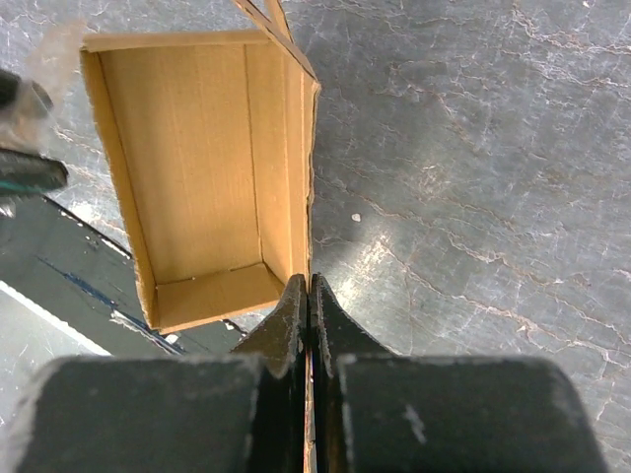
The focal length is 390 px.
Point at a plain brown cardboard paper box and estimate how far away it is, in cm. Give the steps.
Position in the image: (204, 115)
Endpoints: (189, 32), (258, 307)
Span in the image = sqrt((258 - 189)^2 + (307 - 32)^2) = 284 px
Physical span ≈ 18.7 cm
Depth = focal length * physical span / span in the image = 390 * 18.7 / 284 = 25.7 cm
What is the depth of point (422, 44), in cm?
25.5
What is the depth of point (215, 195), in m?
0.302
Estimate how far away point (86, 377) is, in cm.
3.3
